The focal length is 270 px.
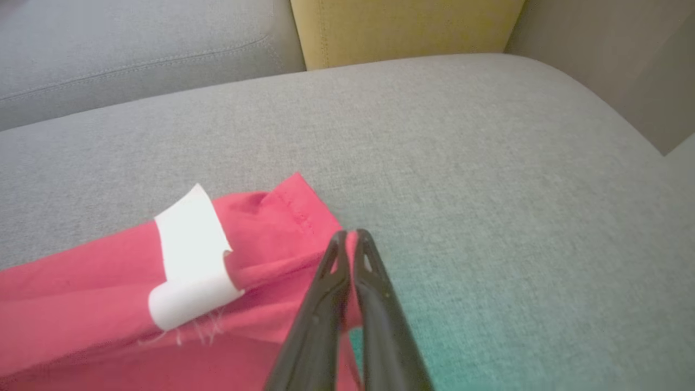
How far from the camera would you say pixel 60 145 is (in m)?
0.212

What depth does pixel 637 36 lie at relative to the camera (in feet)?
0.826

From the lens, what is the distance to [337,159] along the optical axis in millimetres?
187

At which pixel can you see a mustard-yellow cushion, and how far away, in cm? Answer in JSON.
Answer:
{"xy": [402, 27], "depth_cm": 33.5}

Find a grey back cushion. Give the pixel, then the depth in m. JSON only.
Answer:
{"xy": [135, 49], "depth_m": 0.359}

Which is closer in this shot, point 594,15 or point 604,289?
point 604,289

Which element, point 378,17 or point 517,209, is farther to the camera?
point 378,17

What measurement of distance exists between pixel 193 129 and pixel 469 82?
0.249 metres

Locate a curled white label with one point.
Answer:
(190, 261)

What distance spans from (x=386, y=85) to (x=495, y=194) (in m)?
0.147

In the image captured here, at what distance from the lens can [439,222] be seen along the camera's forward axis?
0.159 meters

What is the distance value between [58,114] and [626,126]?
68.3 centimetres

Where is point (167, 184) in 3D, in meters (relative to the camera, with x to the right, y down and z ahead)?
(-0.121, -0.022, 0.177)

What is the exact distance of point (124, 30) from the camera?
1.208 feet

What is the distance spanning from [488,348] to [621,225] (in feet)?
0.410

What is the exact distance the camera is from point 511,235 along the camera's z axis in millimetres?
155

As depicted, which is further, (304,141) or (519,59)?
(519,59)

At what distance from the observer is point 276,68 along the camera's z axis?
1.342 ft

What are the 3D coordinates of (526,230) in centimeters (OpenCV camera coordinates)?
(10.6, 0.8, 15.7)

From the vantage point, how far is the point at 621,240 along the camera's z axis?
155 mm
